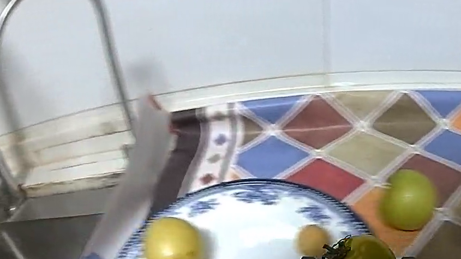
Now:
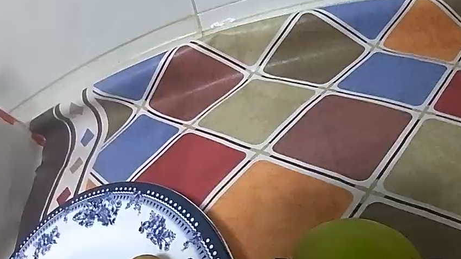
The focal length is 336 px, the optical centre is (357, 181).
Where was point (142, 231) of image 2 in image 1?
[300, 212]
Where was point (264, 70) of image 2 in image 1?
[371, 126]
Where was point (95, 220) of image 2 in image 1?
[256, 200]
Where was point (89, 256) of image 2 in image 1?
[251, 222]
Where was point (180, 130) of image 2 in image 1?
[311, 154]
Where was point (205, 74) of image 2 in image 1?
[327, 119]
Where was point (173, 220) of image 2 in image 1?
[330, 208]
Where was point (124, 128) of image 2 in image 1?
[258, 142]
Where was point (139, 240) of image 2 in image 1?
[299, 217]
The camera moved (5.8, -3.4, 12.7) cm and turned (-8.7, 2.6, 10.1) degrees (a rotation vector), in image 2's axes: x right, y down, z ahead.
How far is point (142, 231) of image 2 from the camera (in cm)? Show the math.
In image 1: (300, 212)
Lens distortion: too large to triangulate
Depth ≈ 15.4 cm
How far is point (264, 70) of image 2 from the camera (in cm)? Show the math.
In image 1: (371, 126)
Lens distortion: too large to triangulate
Depth ≈ 27.1 cm
